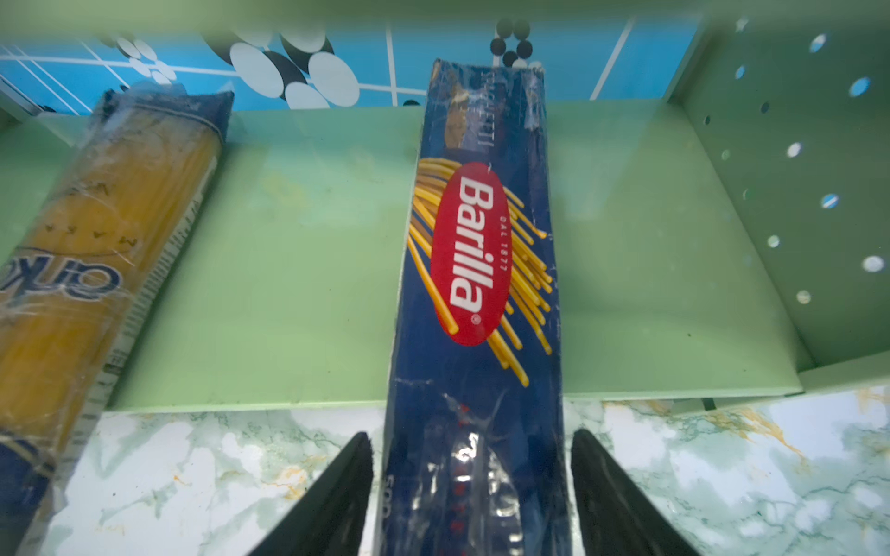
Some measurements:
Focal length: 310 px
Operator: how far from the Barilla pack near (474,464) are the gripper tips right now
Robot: 7 millimeters
